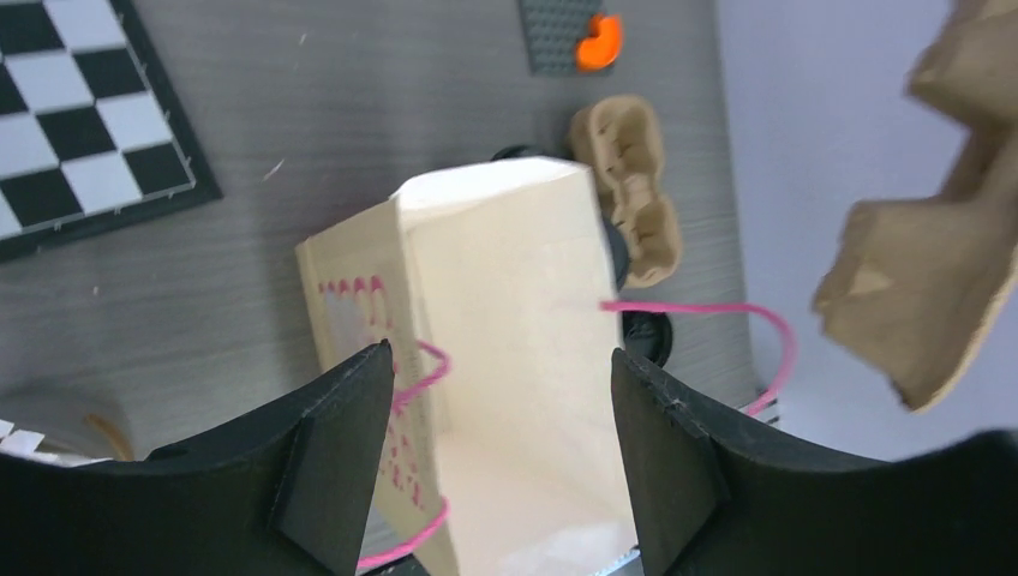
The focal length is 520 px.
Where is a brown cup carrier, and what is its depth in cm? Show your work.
Pixel: (616, 143)
Edge pixels: (601, 100), (669, 273)
Span in pixels = sqrt((669 - 601)**2 + (273 - 100)**2) = 186 px
True span ~ 21.3 cm
Depth = focal length * true span / span in pixels = 520 * 21.3 / 186 = 59.5 cm
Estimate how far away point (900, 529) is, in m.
0.044
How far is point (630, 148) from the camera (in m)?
0.609
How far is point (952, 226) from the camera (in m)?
0.210
